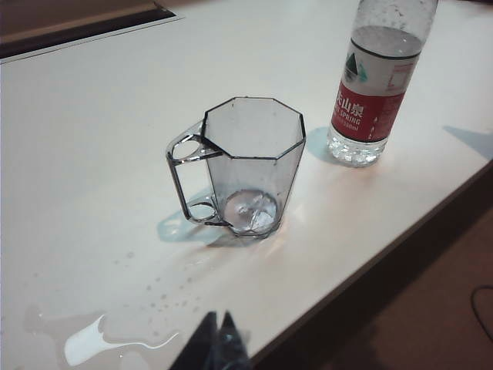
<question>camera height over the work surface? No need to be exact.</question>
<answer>roughly 26cm</answer>
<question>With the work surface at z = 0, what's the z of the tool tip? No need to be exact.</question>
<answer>roughly 16cm</answer>
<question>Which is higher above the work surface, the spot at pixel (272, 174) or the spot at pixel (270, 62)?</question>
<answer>the spot at pixel (272, 174)</answer>
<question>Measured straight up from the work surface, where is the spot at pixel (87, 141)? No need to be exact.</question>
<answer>roughly 0cm</answer>
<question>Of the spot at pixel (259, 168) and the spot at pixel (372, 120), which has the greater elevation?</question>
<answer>the spot at pixel (259, 168)</answer>
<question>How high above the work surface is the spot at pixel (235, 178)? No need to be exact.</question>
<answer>roughly 8cm</answer>
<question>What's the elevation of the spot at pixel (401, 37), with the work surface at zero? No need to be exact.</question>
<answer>roughly 14cm</answer>
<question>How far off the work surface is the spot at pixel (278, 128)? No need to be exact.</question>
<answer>roughly 8cm</answer>
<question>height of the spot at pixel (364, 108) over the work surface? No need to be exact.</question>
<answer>roughly 7cm</answer>
